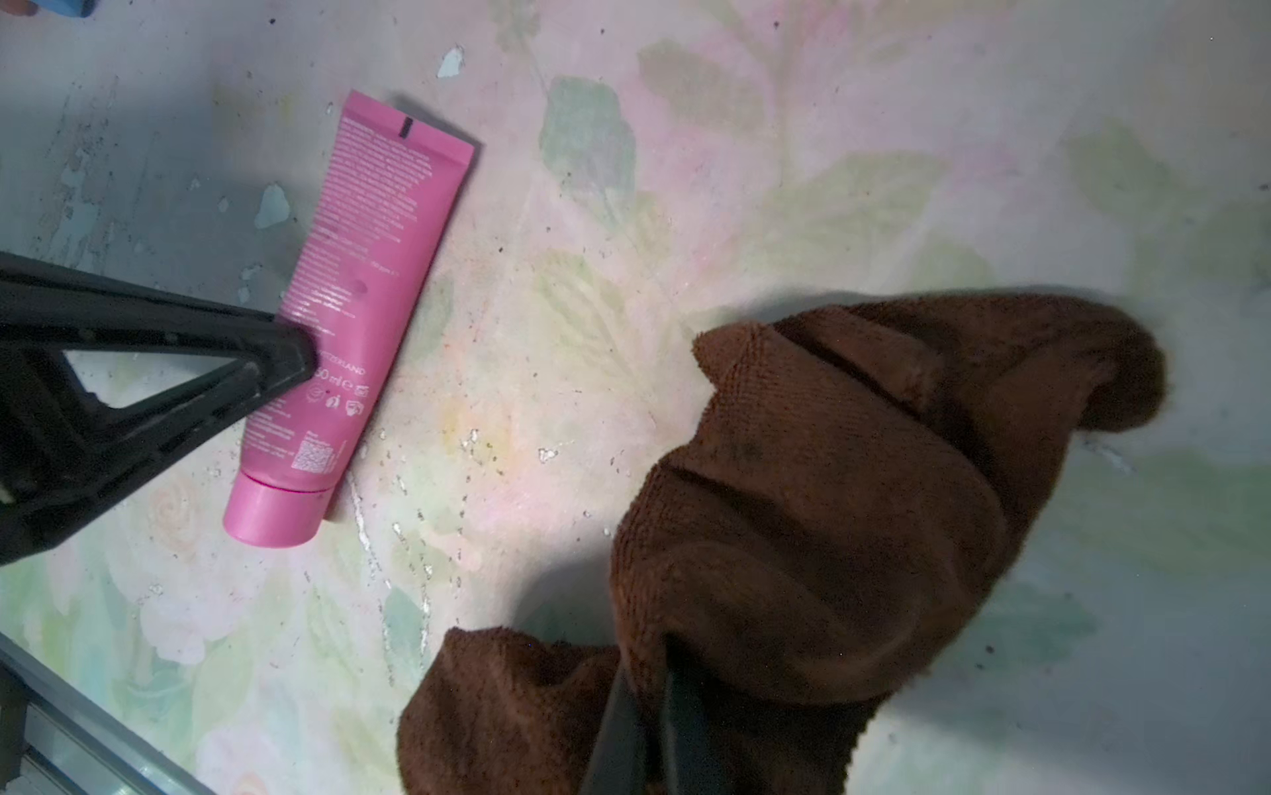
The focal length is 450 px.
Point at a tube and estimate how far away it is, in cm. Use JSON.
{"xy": [399, 167], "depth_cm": 15.5}
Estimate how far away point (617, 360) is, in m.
0.145
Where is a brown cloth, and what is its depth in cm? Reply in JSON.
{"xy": [937, 376], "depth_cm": 10.1}
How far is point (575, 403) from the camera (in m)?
0.150
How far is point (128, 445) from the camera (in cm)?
12.1
